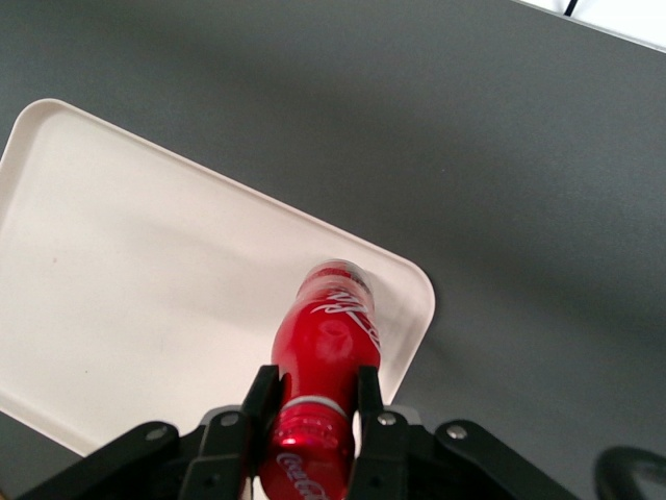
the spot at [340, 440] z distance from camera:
12 cm
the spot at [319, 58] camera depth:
31 cm
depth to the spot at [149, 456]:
10 cm
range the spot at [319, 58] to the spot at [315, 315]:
22 cm
